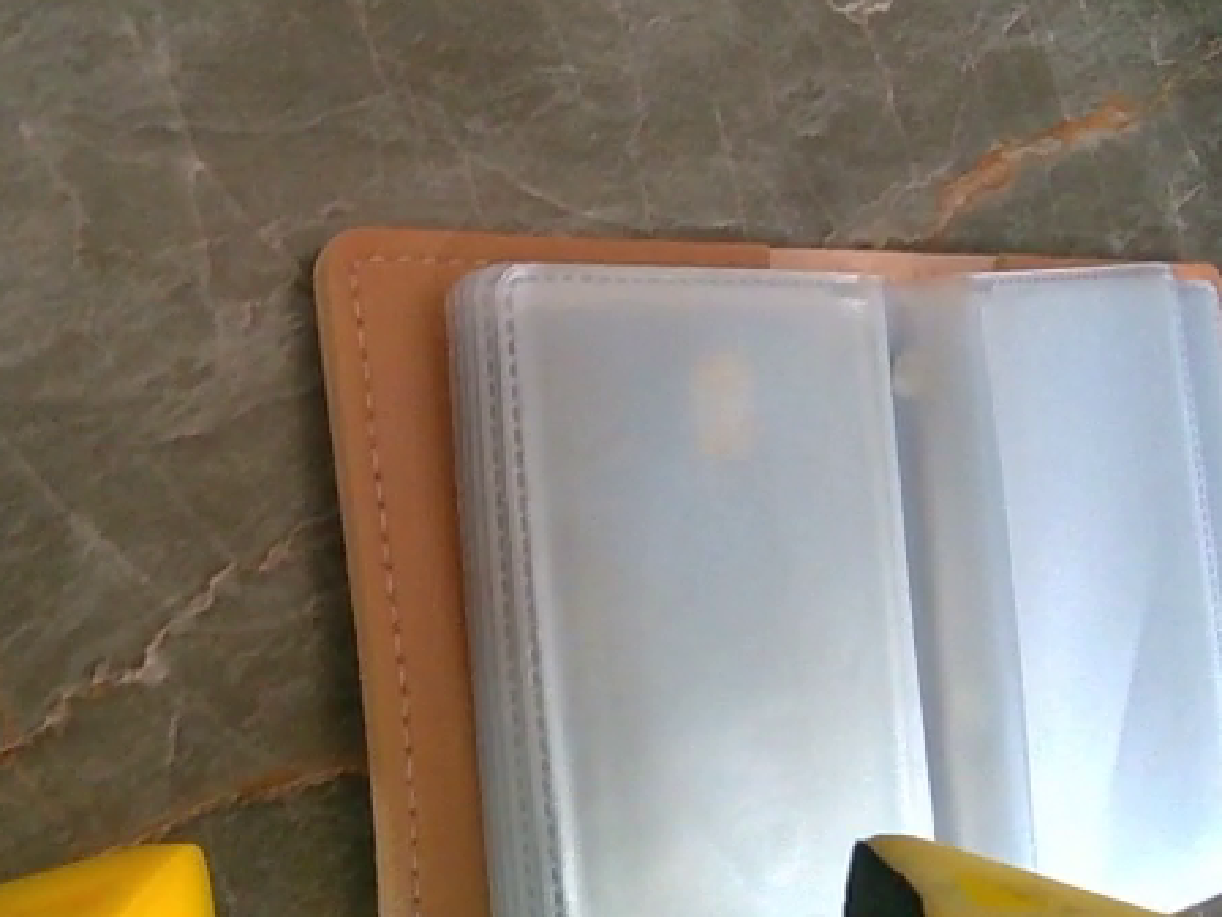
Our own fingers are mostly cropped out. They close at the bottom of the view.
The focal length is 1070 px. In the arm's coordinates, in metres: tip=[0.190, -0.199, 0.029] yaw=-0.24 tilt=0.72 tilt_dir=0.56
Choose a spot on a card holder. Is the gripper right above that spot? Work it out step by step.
Card holder: at (820, 610)
Where the gripper would land: (446, 857)
Error right in the image ~ 0.045 m
Error up in the image ~ 0.023 m
Image right, in the arm's axes = (cos(yaw), sin(yaw)) = (cos(-0.24), sin(-0.24)) = (0.971, -0.238)
Image up, in the arm's axes = (-sin(yaw), cos(yaw)) = (0.238, 0.971)
Move = error right * image right + error up * image up = 0.045 * (0.971, -0.238) + 0.023 * (0.238, 0.971) = (0.049, 0.012) m
Goal = tip + move = (0.190, -0.199) + (0.049, 0.012) = (0.239, -0.187) m
Distance to move = sqrt(0.049**2 + 0.012**2) = 0.050 m
Lined up (within 0.02 m)? 0.050 >= 0.02, so no
